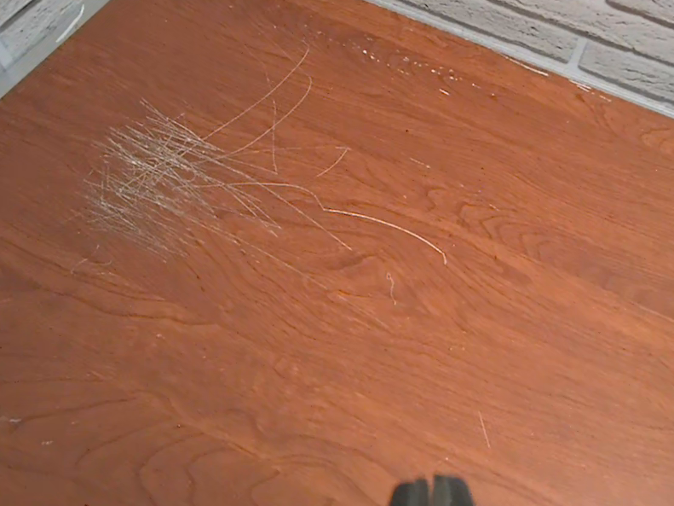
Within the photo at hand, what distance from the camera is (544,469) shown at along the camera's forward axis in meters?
0.41

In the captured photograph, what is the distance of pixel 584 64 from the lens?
24.33 inches

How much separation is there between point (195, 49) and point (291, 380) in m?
0.34

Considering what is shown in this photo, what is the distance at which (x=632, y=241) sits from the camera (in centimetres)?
48.7

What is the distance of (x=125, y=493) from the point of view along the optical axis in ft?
1.39

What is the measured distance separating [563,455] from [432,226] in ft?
0.65

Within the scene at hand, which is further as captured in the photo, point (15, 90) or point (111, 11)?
point (111, 11)

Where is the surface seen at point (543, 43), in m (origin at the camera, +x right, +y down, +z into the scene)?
(0.242, -0.229, 0.620)

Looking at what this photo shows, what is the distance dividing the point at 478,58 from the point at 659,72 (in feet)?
0.69

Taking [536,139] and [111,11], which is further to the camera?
[111,11]

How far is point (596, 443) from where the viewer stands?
41.7cm

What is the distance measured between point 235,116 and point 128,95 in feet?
0.34

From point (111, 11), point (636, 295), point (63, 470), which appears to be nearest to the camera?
point (63, 470)

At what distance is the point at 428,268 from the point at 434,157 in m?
0.11

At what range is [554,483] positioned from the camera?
407mm

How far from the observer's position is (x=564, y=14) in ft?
1.90

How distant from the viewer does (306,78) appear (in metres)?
0.58

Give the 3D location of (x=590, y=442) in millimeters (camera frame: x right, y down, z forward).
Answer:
(189, 130, 417)

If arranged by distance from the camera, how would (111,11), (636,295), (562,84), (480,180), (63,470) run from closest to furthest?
(63,470), (636,295), (480,180), (562,84), (111,11)

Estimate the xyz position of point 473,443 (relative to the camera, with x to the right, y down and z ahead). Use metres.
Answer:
(0.101, 0.126, 0.422)

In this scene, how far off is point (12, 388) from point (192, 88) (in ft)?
0.91

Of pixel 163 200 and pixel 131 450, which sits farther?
pixel 163 200

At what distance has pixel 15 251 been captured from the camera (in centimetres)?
50.5
